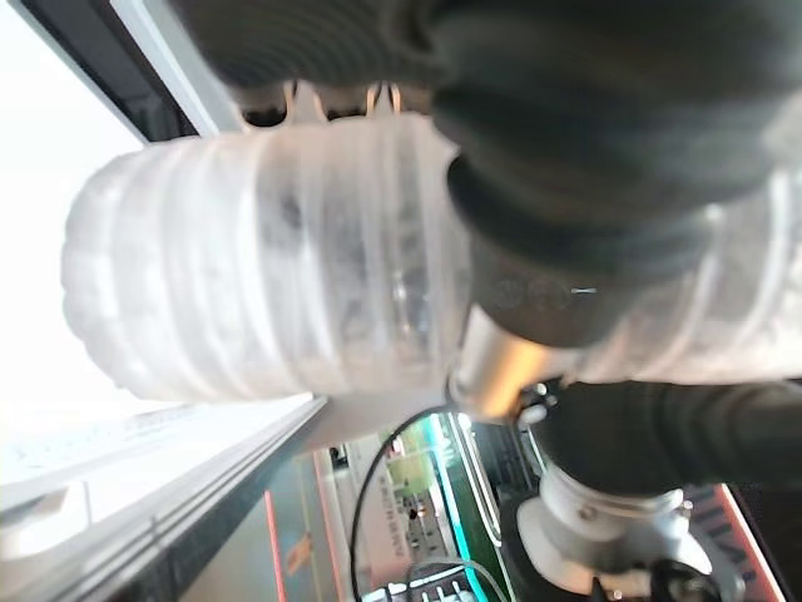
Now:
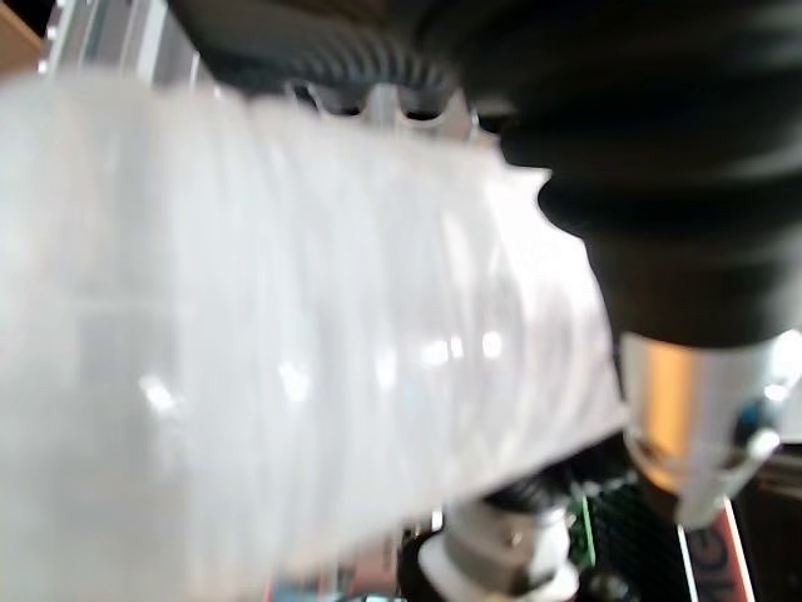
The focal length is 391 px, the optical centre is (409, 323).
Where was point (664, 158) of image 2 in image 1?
on the gripper
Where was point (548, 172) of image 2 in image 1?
on the gripper
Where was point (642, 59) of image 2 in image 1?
on the gripper
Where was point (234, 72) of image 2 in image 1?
on the gripper
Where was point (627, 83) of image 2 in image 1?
on the gripper
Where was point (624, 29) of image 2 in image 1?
on the gripper
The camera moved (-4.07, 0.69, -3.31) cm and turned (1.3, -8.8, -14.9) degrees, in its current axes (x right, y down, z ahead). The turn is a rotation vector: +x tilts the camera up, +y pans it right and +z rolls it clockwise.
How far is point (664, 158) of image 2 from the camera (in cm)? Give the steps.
In image 1: it moves with the camera, so can't triangulate
Depth by eye ≈ 4.8 cm
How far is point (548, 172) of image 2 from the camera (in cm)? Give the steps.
In image 1: it moves with the camera, so can't triangulate
Depth by eye ≈ 6.0 cm
